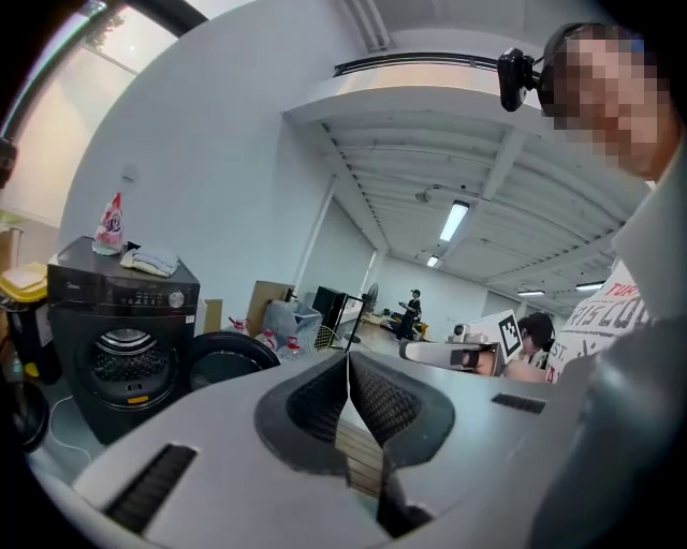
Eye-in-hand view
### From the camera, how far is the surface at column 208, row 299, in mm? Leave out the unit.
1151

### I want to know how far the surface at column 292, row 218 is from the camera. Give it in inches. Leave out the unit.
70.7

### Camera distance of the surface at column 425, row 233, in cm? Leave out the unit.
332.5

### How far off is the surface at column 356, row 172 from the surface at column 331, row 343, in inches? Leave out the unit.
114.4

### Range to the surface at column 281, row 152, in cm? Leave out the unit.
134.3

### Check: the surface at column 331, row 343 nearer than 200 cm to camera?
no

